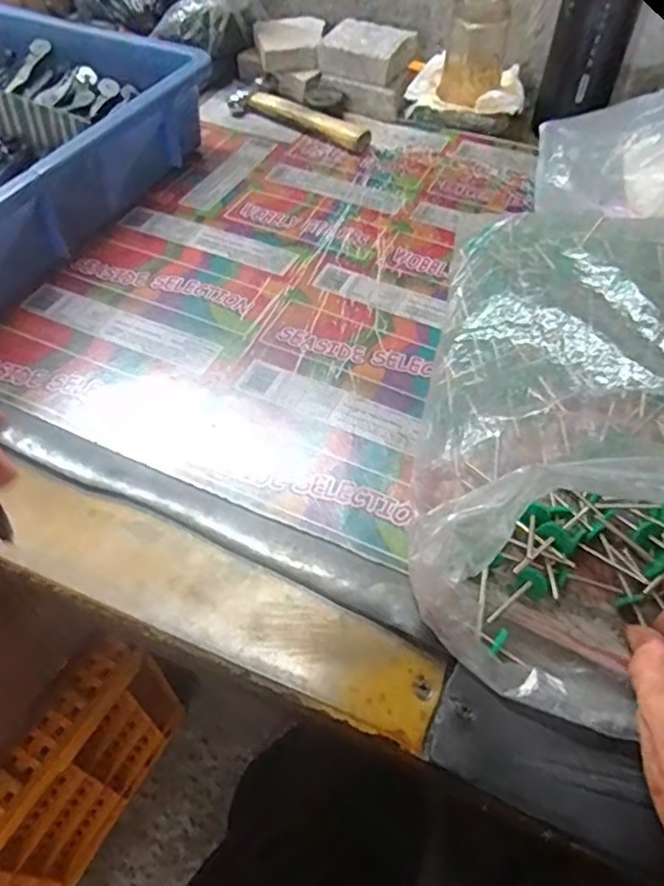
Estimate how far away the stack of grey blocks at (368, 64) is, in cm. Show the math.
Opposite edges: (378, 24), (353, 113)
True span ≈ 9.1 cm
Span in the image = √((378 − 353)² + (113 − 24)²) = 92 px
Focal length ≈ 620 px
Depth = focal length × true span / span in the image = 620 × 9.1 / 92 = 61.3 cm
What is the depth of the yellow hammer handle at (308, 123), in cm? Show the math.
Opposite edges: (251, 96), (368, 144)
True span ≈ 12.1 cm
Span in the image = √((368 − 251)² + (144 − 96)²) = 126 px
Depth = focal length × true span / span in the image = 620 × 12.1 / 126 = 59.5 cm
